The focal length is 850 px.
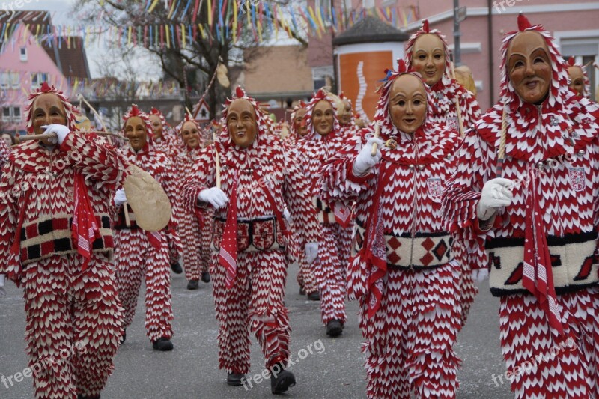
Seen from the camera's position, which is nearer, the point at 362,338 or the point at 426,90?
the point at 426,90

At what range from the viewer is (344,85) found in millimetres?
14227

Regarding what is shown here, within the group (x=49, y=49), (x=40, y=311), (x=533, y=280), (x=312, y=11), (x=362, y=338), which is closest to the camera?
(x=533, y=280)

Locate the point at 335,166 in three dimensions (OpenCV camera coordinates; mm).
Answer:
(213, -197, 5074)

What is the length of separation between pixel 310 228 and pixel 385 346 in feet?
5.47

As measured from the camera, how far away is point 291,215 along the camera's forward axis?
655 cm

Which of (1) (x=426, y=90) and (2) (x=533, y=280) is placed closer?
(2) (x=533, y=280)

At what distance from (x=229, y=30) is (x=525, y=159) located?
81.2 ft

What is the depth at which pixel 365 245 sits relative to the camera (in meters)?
5.00

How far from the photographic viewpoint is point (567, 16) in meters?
21.8

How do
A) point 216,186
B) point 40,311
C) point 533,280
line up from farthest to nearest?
point 216,186
point 40,311
point 533,280

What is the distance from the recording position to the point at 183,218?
40.8 feet

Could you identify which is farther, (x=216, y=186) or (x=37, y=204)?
(x=216, y=186)

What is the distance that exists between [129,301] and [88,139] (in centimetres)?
285

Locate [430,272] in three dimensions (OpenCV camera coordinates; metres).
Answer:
(0.77, 0.43, 5.00)

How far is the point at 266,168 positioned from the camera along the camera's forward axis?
6312 millimetres

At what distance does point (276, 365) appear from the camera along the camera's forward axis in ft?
19.9

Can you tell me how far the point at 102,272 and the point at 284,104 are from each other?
4517 cm

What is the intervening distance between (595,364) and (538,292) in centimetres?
42

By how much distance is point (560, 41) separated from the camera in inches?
856

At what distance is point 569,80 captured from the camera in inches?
156

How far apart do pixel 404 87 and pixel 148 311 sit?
12.3ft

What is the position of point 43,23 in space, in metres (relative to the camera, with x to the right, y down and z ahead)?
(-6.48, -4.44, 21.44)
